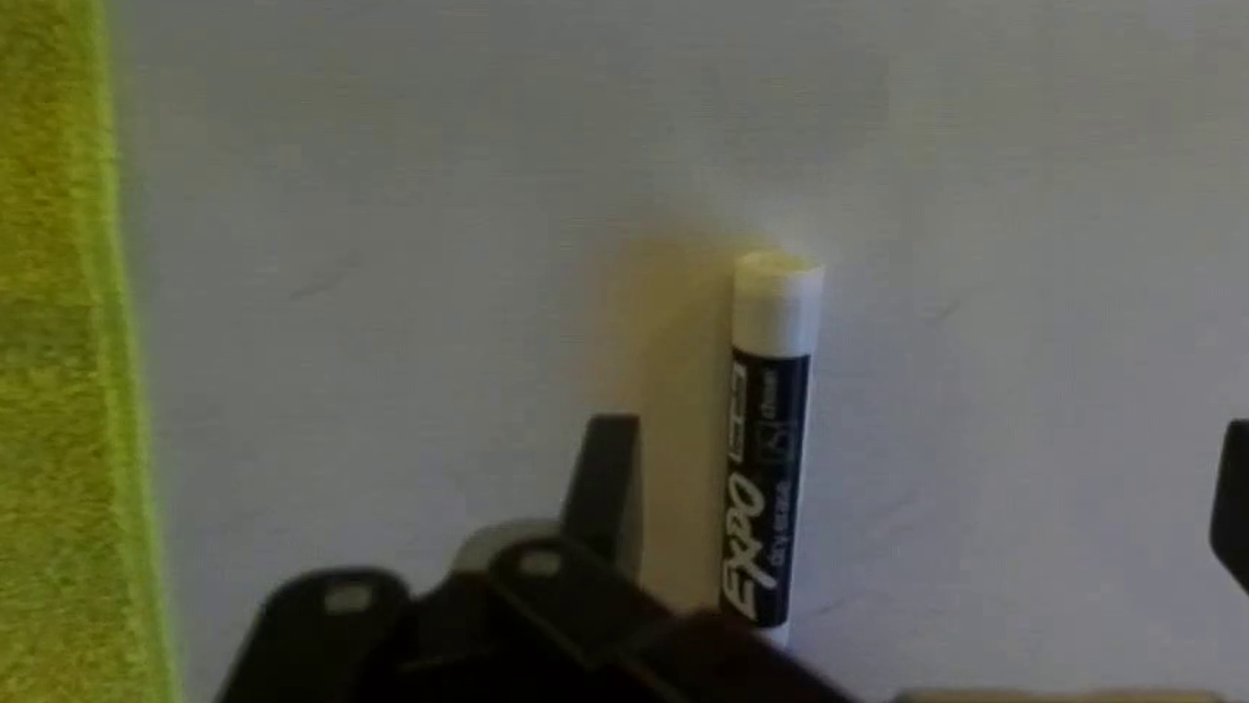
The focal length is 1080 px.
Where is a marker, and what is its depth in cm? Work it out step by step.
Pixel: (779, 278)
Endpoints: (726, 442), (802, 449)
Size in the image = √((802 − 726)² + (449 − 442)²) = 76 px
Real size ≈ 1.6 cm
Distance from the camera = focal length × real size ÷ size in the image = 1080 × 1.6 ÷ 76 = 22.7 cm
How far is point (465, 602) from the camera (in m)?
0.115
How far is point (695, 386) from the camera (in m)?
0.239
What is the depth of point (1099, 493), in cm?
26.3
